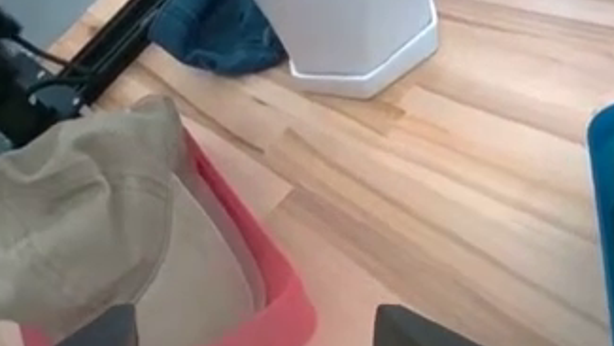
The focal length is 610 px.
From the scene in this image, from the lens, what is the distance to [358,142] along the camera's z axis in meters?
0.492

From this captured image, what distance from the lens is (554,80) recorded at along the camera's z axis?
0.460 metres

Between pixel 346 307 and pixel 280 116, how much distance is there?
19.7 cm

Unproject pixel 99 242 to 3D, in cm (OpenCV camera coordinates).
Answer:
(-12.6, 4.2, 35.6)

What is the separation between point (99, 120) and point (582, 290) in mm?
303

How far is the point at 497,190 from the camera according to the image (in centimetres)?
42.3

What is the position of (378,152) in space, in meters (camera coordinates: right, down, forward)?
(0.051, -0.015, 0.478)

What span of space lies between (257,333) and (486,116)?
0.228 metres

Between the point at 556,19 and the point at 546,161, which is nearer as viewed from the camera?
the point at 546,161

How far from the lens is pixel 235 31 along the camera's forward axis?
61.8 centimetres

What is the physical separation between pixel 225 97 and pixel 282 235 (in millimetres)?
181

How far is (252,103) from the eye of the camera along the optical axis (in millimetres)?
567

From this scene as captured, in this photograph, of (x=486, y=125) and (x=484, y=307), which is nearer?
(x=484, y=307)

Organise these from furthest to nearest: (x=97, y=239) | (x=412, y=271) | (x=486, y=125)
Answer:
(x=486, y=125) → (x=412, y=271) → (x=97, y=239)

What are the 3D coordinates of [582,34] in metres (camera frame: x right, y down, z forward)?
(0.188, -0.094, 0.474)

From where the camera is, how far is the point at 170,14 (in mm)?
599

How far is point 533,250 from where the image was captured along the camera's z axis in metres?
0.389

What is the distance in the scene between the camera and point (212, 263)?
399 millimetres

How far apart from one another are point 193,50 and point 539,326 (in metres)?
0.402

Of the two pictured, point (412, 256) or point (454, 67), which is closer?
point (412, 256)

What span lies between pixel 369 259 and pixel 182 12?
0.324 m

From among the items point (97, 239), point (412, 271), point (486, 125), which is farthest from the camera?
point (486, 125)

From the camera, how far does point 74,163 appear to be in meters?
0.360
